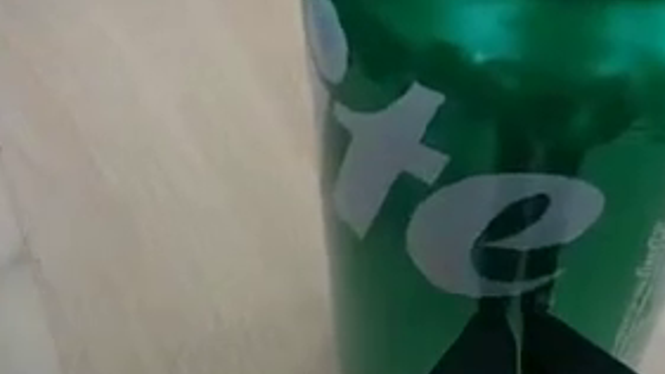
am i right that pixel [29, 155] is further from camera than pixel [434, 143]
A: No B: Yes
B: Yes

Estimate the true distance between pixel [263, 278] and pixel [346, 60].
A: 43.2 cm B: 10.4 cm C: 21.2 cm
B: 10.4 cm

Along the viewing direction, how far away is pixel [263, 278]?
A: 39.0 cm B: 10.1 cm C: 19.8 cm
C: 19.8 cm

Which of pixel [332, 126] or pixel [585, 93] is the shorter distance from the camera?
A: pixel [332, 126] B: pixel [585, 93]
B: pixel [585, 93]

